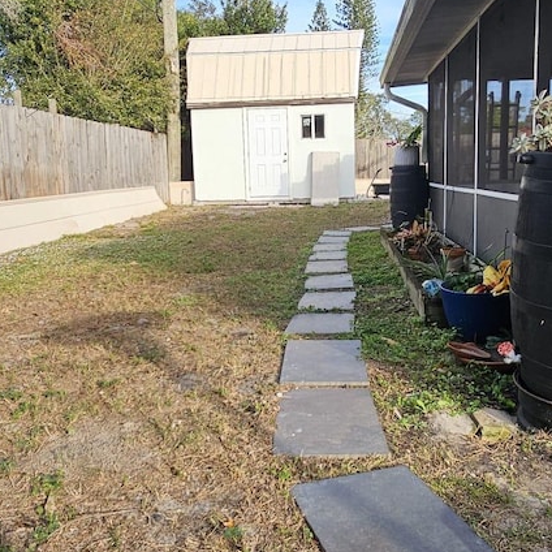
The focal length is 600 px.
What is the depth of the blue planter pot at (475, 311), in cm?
323.0
